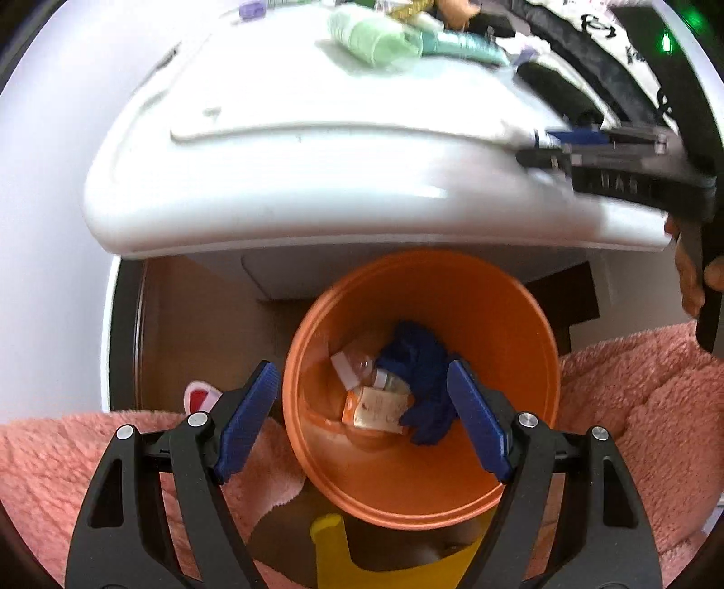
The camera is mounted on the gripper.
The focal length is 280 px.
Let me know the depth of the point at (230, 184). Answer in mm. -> Along the camera's viewing axis, the point at (230, 184) is 122 mm out.
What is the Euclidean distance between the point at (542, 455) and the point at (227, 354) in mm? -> The actual distance between the point at (542, 455) and the point at (227, 354) is close to 477 mm.
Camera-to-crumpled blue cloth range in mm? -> The depth at the crumpled blue cloth is 386 mm.
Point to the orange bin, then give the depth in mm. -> (521, 363), 254 mm
